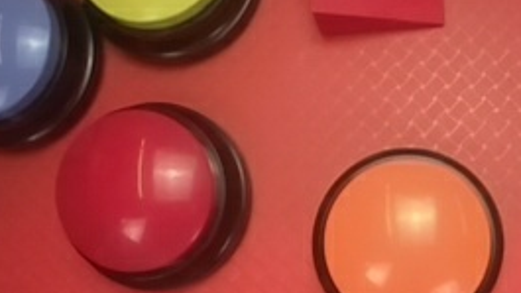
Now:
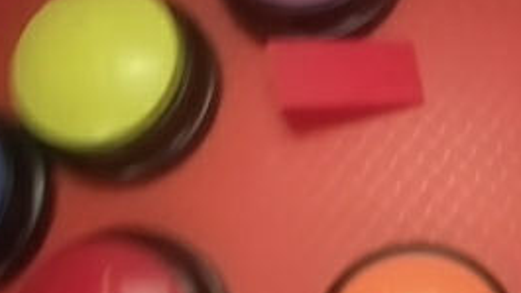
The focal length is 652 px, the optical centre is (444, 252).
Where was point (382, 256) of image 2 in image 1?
[388, 158]
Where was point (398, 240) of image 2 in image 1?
[404, 146]
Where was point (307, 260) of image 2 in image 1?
[322, 153]
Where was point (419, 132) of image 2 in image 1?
[436, 51]
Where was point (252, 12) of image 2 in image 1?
out of view
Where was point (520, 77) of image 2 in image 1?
out of view
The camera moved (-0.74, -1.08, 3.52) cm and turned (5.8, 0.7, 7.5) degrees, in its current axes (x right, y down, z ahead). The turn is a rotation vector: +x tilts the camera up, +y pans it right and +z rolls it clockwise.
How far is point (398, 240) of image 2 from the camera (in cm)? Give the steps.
In image 1: (404, 146)
Lens distortion: small
Corrected for the turn = (404, 146) rotated by (-5.8, -0.7, -7.5) degrees = (387, 219)
Disparity in y = 219 - 240 = -21 px
Pixels from centre = 219 - 252 = -33 px
Depth = (focal length * move down - pixels from centre * move ahead) / disparity = (652 * (-1.08) - (-33) * 3.52) / (-21) = (-704.16 - (-116.16)) / (-21) = -588 / (-21) = 28.0 cm
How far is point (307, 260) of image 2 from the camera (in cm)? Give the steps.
In image 1: (322, 153)
Lens distortion: small
Corrected for the turn = (322, 153) rotated by (-5.8, -0.7, -7.5) degrees = (307, 236)
Disparity in y = 236 - 260 = -24 px
Pixels from centre = 236 - 252 = -16 px
Depth = (focal length * move down - pixels from centre * move ahead) / disparity = (652 * (-1.08) - (-16) * 3.52) / (-24) = (-704.16 - (-56.32)) / (-24) = -647.84 / (-24) = 27.0 cm
